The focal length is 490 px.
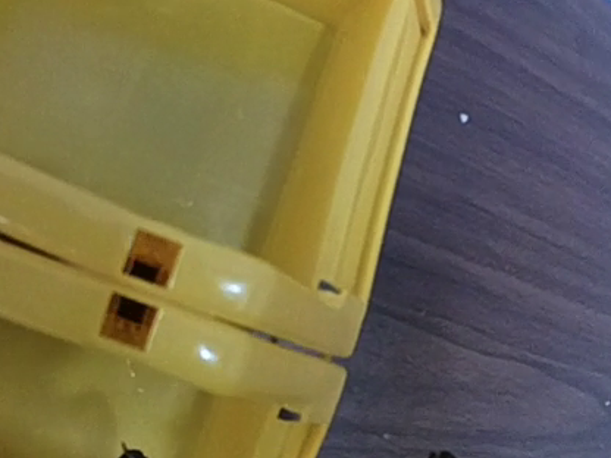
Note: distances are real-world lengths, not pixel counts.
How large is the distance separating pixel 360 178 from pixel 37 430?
11.7 cm

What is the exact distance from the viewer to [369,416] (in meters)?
0.159

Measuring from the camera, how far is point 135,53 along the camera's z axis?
0.486 ft

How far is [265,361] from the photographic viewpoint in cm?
8.3

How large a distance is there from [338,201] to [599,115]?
18.9 cm

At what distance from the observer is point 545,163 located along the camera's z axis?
0.202 metres

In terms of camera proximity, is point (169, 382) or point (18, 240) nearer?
point (18, 240)

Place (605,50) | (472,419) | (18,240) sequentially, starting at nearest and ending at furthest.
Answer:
(18,240) → (472,419) → (605,50)

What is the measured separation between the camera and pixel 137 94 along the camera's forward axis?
147 mm

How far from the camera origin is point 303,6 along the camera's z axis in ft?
0.541

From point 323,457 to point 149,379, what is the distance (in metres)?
0.062

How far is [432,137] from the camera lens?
0.597 ft

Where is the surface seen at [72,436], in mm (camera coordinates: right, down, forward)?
(-68, 62, 127)

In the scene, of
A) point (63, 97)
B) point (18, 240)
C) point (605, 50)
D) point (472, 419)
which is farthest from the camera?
point (605, 50)

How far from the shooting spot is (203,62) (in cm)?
15.6

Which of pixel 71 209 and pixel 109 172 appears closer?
pixel 71 209

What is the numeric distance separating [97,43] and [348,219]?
101 millimetres

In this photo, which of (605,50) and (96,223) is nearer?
(96,223)

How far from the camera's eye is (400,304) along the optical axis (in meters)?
0.168

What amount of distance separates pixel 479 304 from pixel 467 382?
0.098 feet

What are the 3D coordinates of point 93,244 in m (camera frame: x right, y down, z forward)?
(-0.032, 0.002, 0.070)

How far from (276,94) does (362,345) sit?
3.50 inches

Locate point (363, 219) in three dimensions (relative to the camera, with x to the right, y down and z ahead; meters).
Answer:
(0.014, -0.002, 0.121)
